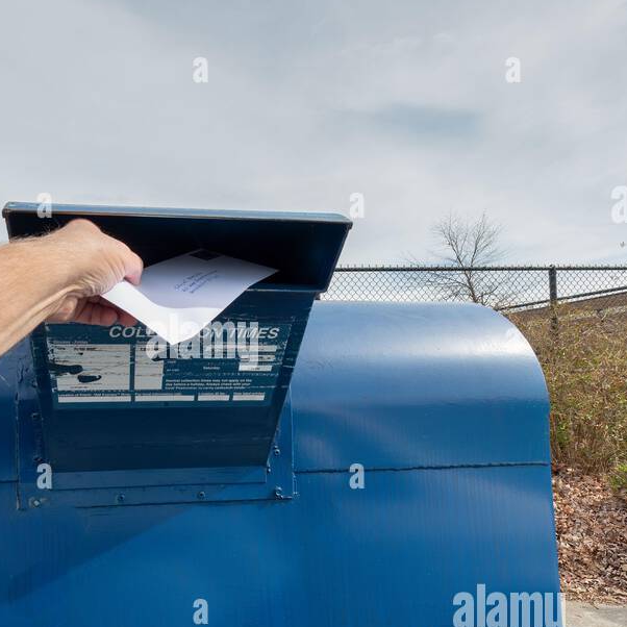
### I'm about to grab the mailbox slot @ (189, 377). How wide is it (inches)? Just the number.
14

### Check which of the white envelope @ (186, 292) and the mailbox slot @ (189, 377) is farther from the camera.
mailbox slot

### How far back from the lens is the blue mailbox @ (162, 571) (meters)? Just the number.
0.87

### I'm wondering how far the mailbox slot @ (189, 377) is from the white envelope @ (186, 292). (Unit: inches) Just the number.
6

